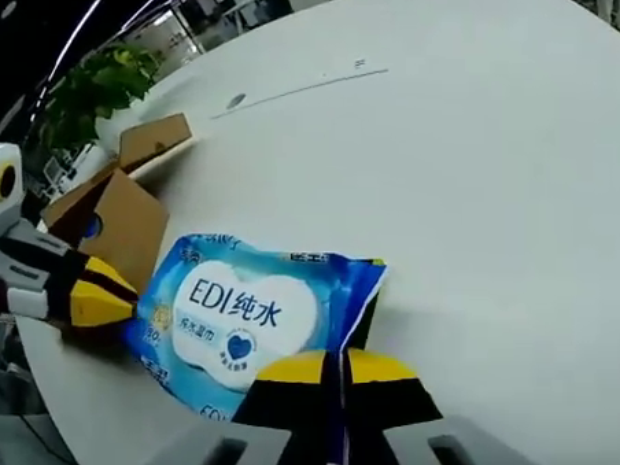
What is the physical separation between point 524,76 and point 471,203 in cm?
19.0

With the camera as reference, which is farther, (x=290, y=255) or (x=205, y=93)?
(x=205, y=93)

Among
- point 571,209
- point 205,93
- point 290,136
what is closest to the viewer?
point 571,209

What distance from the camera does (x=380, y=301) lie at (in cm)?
16.6

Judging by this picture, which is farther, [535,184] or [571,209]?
[535,184]

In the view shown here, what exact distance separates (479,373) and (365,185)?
0.156 metres

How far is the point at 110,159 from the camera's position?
2.233 feet

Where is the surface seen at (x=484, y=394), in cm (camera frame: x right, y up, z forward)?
(8.7, -8.5, 11.2)

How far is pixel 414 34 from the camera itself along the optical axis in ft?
1.106

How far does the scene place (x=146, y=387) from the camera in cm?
20.5

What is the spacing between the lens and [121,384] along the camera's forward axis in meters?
0.220

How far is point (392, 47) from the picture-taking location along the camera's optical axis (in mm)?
335

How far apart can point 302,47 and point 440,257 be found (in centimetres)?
48.6

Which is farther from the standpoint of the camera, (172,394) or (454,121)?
(454,121)

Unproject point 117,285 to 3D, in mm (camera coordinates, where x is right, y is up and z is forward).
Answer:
(-148, -41, 183)

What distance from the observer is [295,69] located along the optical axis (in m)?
0.410

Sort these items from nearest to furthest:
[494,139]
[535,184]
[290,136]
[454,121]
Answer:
[535,184] < [494,139] < [454,121] < [290,136]

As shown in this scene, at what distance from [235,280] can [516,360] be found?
0.169 metres

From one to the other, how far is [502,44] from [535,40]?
0.059 metres

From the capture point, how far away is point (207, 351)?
0.505ft

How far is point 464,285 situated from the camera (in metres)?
0.148

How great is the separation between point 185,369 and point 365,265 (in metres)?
0.129

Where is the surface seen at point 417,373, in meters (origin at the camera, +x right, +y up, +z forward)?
(0.056, -0.077, 0.135)
